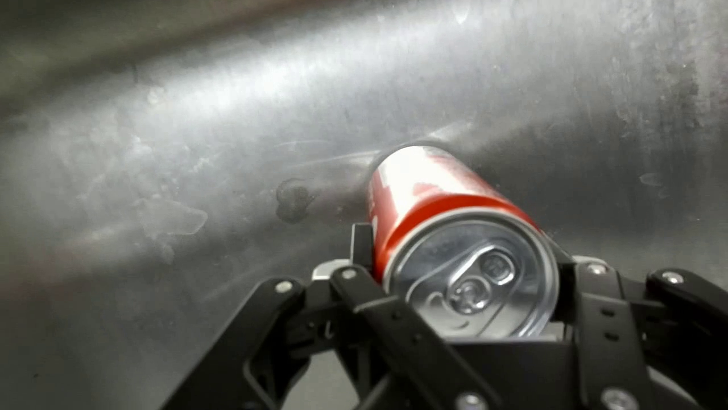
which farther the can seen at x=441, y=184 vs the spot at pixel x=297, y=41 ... spot at pixel x=297, y=41
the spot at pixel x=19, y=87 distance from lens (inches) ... 8
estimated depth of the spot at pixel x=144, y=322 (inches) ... 9
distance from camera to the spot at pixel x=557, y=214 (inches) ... 9
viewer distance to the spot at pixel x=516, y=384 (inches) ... 3
